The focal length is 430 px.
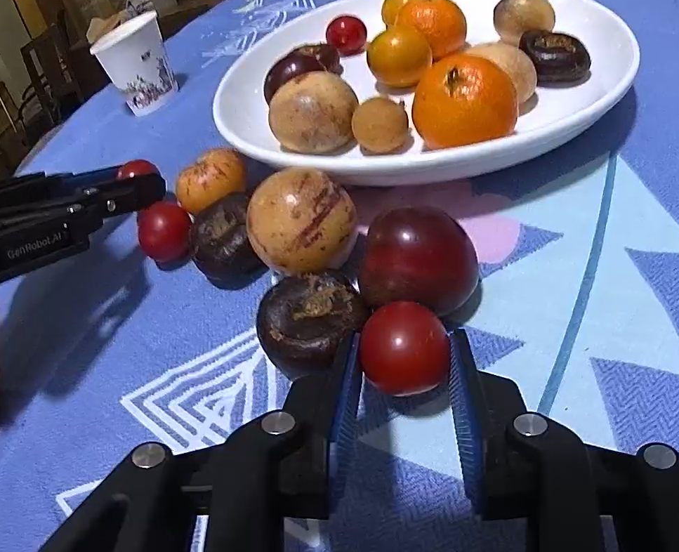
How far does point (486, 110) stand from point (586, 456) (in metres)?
0.133

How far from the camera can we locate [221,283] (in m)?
0.197

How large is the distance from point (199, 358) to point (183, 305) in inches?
1.30

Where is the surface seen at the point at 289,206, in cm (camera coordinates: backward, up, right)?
(-14.9, 2.4, -1.8)

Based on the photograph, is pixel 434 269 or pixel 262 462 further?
pixel 434 269

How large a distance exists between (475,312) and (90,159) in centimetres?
35.9

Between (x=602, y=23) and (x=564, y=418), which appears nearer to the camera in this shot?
(x=564, y=418)

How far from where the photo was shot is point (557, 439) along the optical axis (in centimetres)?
6.9

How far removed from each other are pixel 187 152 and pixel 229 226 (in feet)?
0.432

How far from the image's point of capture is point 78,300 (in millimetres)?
224

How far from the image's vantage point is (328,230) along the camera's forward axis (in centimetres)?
15.2

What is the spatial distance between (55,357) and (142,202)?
10.1 cm

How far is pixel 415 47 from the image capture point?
0.705 ft

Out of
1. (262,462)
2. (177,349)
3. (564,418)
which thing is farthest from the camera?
(177,349)

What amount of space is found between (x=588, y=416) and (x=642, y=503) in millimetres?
67

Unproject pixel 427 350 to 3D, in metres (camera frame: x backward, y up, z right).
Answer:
(-0.117, -0.021, 0.024)

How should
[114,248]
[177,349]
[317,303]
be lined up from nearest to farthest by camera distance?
1. [317,303]
2. [177,349]
3. [114,248]

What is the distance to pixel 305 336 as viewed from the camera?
140mm

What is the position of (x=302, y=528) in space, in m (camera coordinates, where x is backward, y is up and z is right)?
(-0.121, -0.080, -0.015)

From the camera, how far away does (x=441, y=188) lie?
0.189 meters

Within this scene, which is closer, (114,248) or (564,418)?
(564,418)

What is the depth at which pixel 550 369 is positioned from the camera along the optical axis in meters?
0.127

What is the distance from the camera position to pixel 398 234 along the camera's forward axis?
13.5 centimetres
